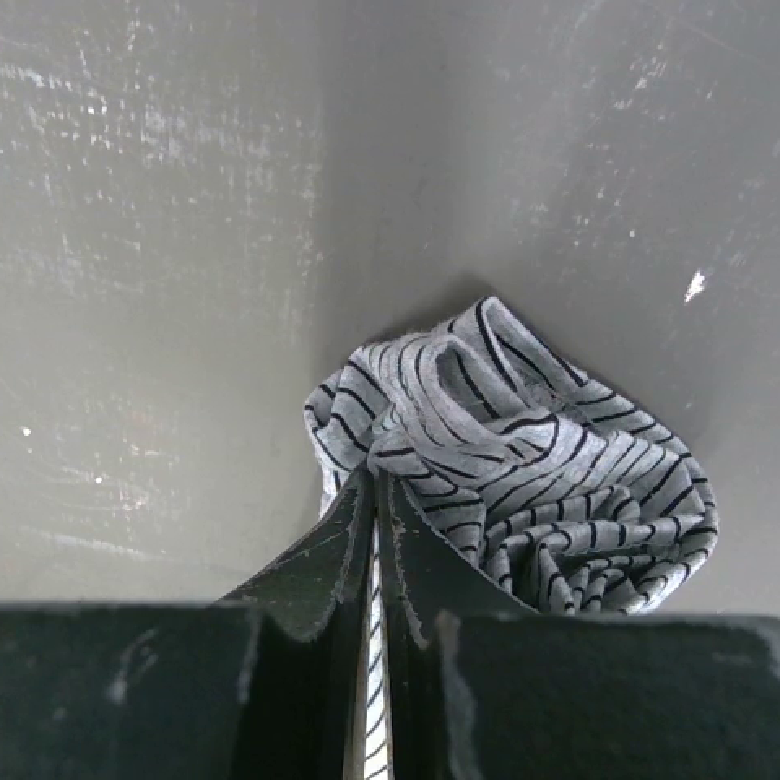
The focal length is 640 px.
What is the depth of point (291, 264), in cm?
12.4
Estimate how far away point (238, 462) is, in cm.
15.8
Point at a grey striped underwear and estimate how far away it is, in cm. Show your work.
Position in the image: (553, 483)
Edge pixels: (349, 358), (664, 596)
Size in the image = sqrt((664 - 349)^2 + (596 - 358)^2) = 395 px
Physical size ≈ 9.1 cm
Distance = focal length * physical size / size in the image = 640 * 9.1 / 395 = 14.7 cm
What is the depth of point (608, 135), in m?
0.104
